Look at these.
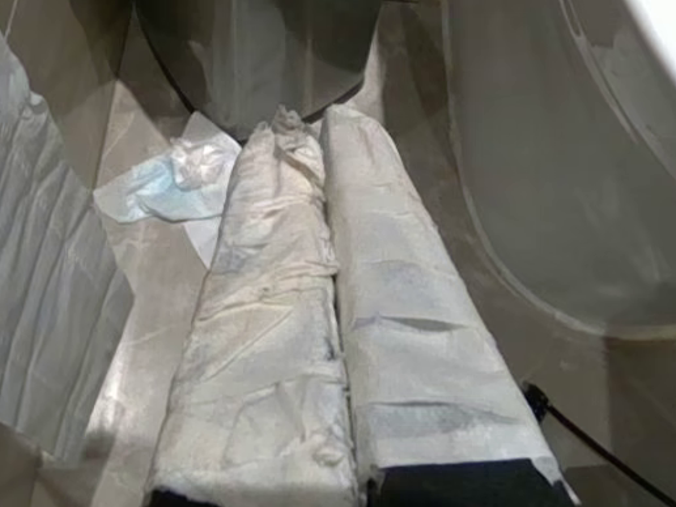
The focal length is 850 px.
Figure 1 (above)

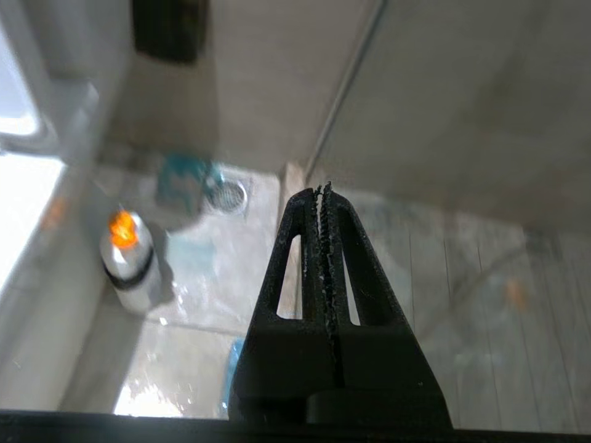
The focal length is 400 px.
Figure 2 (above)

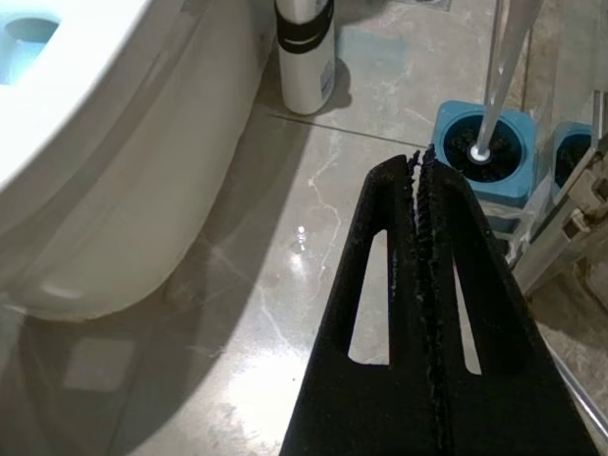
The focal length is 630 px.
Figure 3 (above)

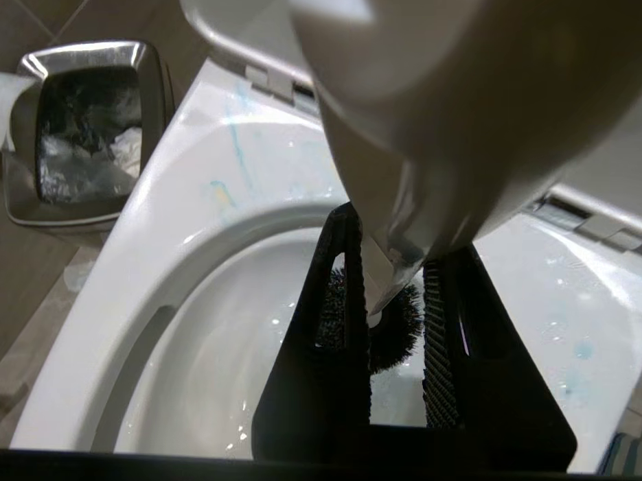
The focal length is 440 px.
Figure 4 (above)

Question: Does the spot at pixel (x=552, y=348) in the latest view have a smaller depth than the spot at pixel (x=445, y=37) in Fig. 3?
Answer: Yep

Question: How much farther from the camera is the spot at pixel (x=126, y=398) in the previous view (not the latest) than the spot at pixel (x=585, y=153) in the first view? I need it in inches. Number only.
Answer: 8.7

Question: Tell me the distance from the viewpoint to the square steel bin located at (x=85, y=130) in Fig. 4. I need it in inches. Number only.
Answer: 22.6

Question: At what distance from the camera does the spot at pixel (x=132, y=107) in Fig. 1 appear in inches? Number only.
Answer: 31.7

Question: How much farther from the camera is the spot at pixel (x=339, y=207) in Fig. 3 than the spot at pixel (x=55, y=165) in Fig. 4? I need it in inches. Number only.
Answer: 10.4

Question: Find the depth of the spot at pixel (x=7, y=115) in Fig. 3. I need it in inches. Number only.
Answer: 14.4

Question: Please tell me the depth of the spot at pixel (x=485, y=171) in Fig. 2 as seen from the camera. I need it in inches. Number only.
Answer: 32.3

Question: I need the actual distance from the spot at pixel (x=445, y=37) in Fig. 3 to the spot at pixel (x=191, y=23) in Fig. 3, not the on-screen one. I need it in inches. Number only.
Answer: 19.7

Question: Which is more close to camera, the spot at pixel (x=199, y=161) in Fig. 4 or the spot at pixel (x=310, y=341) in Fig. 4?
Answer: spot at pixel (x=310, y=341) in Fig. 4

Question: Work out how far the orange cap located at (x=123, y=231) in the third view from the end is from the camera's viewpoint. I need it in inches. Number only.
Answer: 19.1

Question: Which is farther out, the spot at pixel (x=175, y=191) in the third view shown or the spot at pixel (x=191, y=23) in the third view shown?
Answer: spot at pixel (x=175, y=191) in the third view shown

